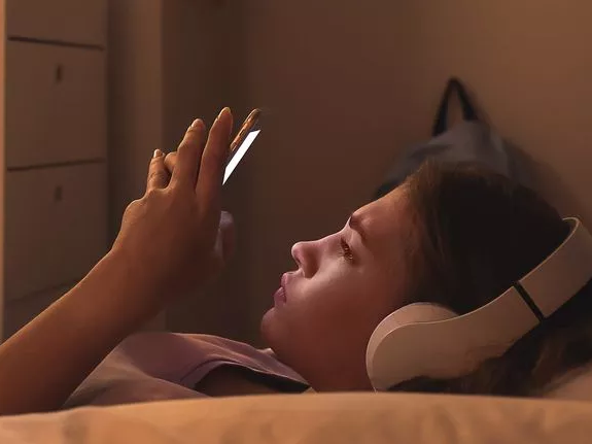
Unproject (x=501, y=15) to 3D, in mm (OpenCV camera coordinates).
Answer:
(430, -430, 1842)

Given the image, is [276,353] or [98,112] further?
[98,112]

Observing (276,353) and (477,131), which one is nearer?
(276,353)

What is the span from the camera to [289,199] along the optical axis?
202 centimetres

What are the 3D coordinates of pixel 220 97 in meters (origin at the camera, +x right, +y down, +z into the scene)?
(-0.17, -0.28, 1.96)

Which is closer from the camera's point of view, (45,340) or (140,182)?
(45,340)

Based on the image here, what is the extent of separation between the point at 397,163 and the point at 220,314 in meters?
0.54

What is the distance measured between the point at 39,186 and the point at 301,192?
2.29 feet

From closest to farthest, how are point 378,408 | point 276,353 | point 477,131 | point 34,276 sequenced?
1. point 378,408
2. point 276,353
3. point 34,276
4. point 477,131

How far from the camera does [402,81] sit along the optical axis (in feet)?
6.28

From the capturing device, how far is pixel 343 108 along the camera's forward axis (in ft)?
6.43

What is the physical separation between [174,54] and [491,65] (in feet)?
2.18

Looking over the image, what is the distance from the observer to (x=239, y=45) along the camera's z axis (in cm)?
202

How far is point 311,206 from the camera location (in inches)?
79.0

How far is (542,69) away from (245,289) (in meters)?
0.83

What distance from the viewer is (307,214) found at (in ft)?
6.60

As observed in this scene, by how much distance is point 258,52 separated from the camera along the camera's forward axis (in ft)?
6.59

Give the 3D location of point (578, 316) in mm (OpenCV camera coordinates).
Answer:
(248, 83, 776)

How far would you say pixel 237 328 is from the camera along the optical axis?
2069 mm

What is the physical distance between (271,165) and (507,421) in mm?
1666

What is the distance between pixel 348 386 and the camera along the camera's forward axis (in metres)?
0.81

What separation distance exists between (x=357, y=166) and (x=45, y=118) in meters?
0.75

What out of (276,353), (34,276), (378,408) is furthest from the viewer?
(34,276)
